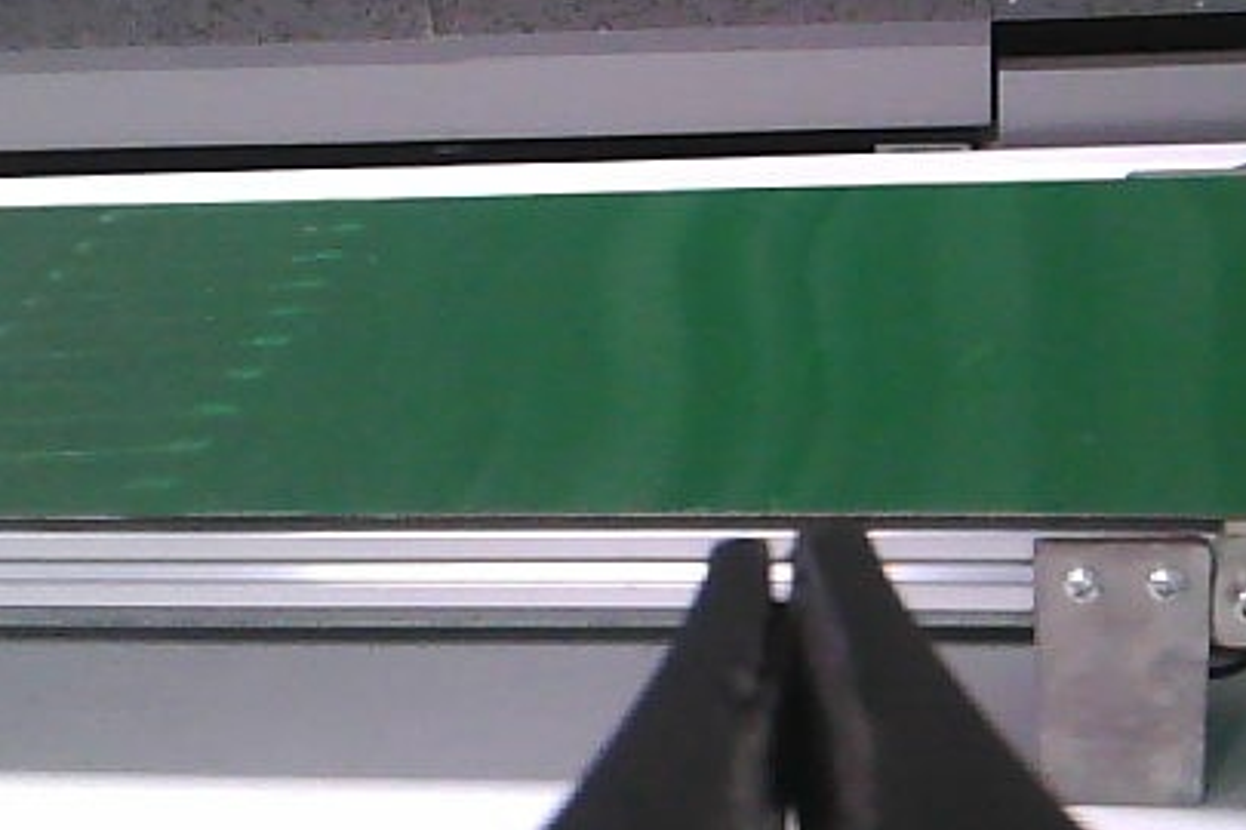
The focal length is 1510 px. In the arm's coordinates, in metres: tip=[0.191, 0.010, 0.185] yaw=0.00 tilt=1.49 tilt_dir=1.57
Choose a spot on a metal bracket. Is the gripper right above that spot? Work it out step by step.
Metal bracket: pixel (1124, 604)
Where the gripper would land: below the picture
Error right in the picture ≈ 0.059 m
Error up in the picture ≈ 0.146 m
Picture right, in the arm's axes = (cos(yaw), sin(yaw)) = (cos(0.00), sin(0.00)) = (1.000, 0.000)
Picture up, in the arm's axes = (-sin(yaw), cos(yaw)) = (0.000, 1.000)
Move = error right * picture right + error up * picture up = 0.059 * (1.000, 0.000) + 0.146 * (0.000, 1.000) = (0.059, 0.146) m
Target = tip + move = (0.191, 0.010) + (0.059, 0.146) = (0.250, 0.156) m
Distance to move = sqrt(0.059^2 + 0.146^2) = 0.157 m
Lined up (within 0.02 m)? 0.157 >= 0.02, so no
